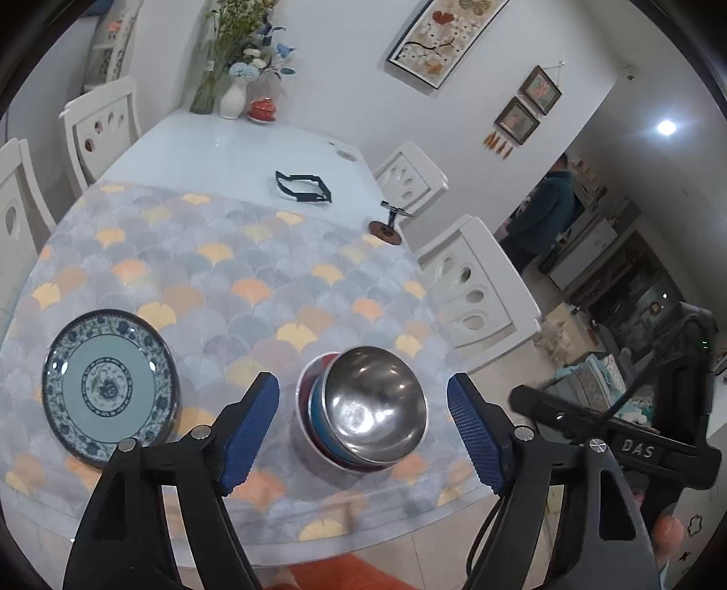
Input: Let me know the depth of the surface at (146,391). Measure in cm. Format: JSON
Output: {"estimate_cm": 21.5}
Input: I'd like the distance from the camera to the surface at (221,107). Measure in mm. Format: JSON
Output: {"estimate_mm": 716}
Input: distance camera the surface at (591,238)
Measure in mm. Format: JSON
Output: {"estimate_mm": 3609}
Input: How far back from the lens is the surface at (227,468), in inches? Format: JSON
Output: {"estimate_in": 2.5}
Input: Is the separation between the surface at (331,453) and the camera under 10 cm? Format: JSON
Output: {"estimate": false}
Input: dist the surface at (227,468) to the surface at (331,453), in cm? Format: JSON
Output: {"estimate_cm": 18.9}
